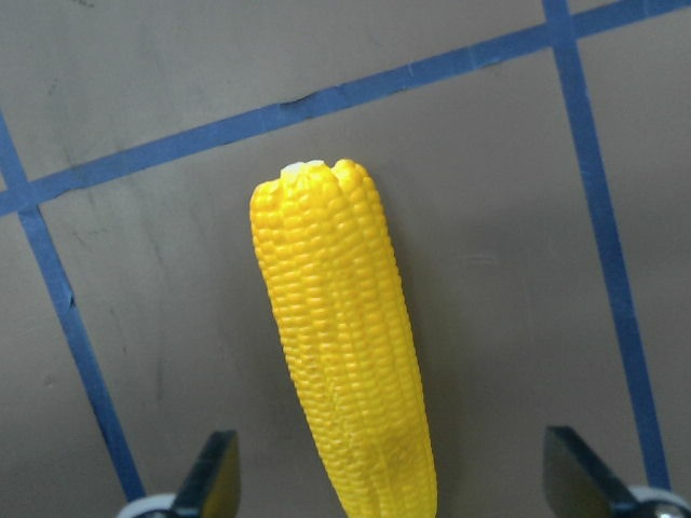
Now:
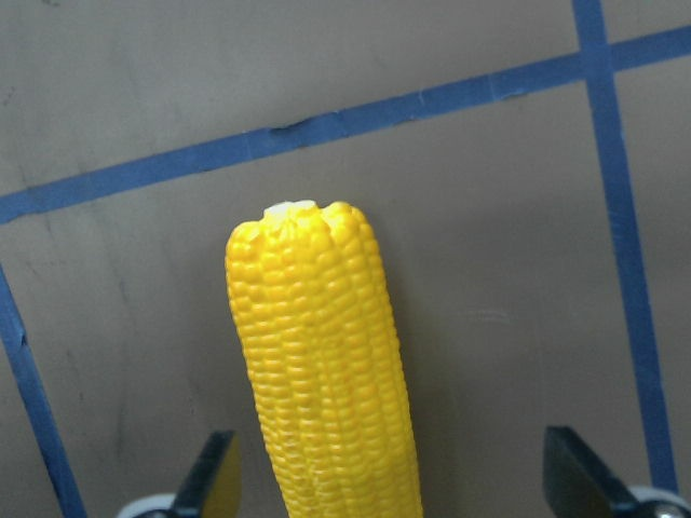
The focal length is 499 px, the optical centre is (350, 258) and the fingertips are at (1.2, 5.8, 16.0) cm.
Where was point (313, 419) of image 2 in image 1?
[331, 342]
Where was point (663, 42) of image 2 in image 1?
[618, 11]
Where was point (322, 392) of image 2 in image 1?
[337, 318]
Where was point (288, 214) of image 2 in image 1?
[302, 170]
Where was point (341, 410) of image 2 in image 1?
[354, 333]
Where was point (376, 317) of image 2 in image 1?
[380, 254]
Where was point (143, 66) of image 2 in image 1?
[168, 55]
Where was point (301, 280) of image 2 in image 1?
[316, 222]
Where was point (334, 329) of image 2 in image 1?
[345, 263]
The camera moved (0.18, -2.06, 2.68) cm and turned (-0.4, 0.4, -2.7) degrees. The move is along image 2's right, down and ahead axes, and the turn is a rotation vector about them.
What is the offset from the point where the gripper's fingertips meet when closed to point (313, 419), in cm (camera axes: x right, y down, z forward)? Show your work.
Match in image 1: (331, 342)
Lens distortion: small
Without the rotation = (331, 342) rotated by (0.4, -0.4, 2.7) degrees = (324, 337)
Shift in y = 337 - 419 = -82 px
Pixels from centre = 337 - 258 = 79 px
Depth = (focal length * move down - pixels from centre * move ahead) / shift = (499 * (-2.06) - 79 * 2.68) / (-82) = (-1027.94 - 211.72) / (-82) = -1239.66 / (-82) = 15.1 cm
Right of the camera = (x - centre x) * depth / focal length = (313 - 350) * 15.1 / 499 = -1.1 cm
Down from the camera = (y - centre y) * depth / focal length = (419 - 258) * 15.1 / 499 = 4.9 cm
From the fingertips = (right, down, depth) - fingertips = (-1.1, 4.9, 15.1) - (1.2, 5.8, 16.0) = (-2.3, -0.9, -0.9) cm
Between the fingers? maybe
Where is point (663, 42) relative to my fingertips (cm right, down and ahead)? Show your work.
Match in image 1: (618, 11)
Lens distortion: small
Without the rotation = (618, 11) rotated by (0.4, -0.4, 2.7) degrees = (626, 20)
Shift in x = 626 - 663 = -37 px
Pixels from centre = 626 - 350 = 276 px
Depth = (focal length * move right - pixels from centre * move ahead) / shift = (499 * 0.18 - 276 * 2.68) / (-37) = (89.82 - 739.68) / (-37) = -649.86 / (-37) = 17.6 cm
Right of the camera = (x - centre x) * depth / focal length = (663 - 350) * 17.6 / 499 = 11.0 cm
Down from the camera = (y - centre y) * depth / focal length = (42 - 258) * 17.6 / 499 = -7.6 cm
From the fingertips = (right, down, depth) - fingertips = (11.0, -7.6, 17.6) - (1.2, 5.8, 16.0) = (9.8, -13.4, 1.6) cm
Between the fingers? no
